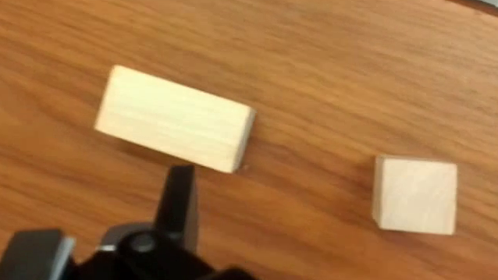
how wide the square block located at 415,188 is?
approximately 3.2 cm

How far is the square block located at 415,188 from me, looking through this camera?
approximately 22.8 cm

